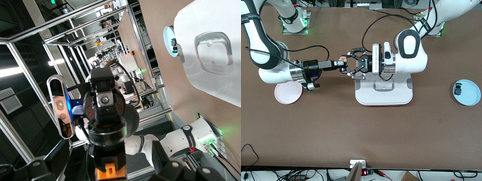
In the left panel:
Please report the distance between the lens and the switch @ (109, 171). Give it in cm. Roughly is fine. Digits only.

17

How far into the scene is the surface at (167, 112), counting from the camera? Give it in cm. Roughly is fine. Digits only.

156

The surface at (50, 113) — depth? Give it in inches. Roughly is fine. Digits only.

56

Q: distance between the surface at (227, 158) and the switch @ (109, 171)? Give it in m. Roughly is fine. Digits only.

0.86

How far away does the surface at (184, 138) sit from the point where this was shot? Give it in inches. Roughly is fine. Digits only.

32

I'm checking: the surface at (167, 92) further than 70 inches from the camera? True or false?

false

